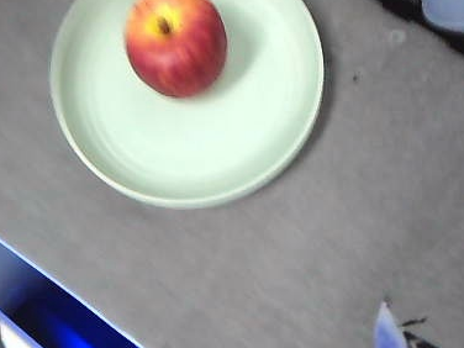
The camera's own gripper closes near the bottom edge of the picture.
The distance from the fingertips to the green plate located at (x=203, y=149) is 298 millimeters.
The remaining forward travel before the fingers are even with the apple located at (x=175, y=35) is 272 millimeters.
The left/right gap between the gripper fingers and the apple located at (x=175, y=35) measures 12 millimeters to the left.
